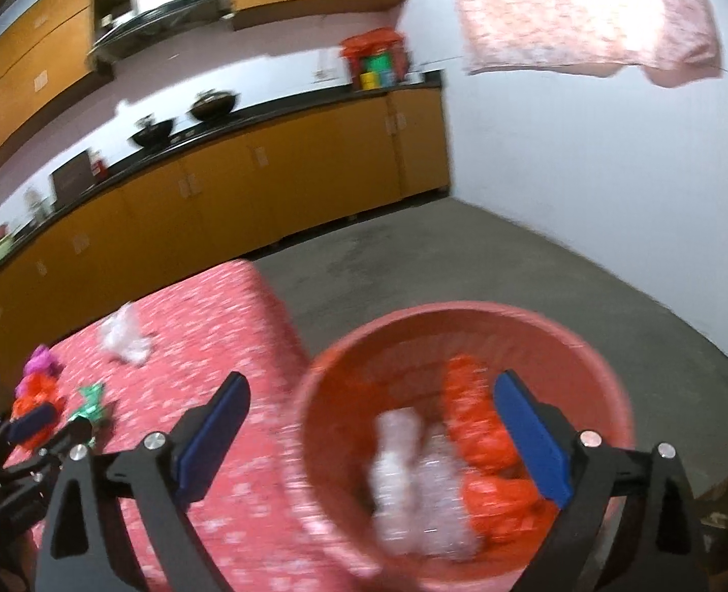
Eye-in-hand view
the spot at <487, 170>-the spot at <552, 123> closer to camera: The spot at <552, 123>
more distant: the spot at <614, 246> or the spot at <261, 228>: The spot at <261, 228>
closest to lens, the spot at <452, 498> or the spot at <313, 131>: The spot at <452, 498>
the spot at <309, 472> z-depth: 7.6 inches
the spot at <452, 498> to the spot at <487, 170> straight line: 66.0 inches
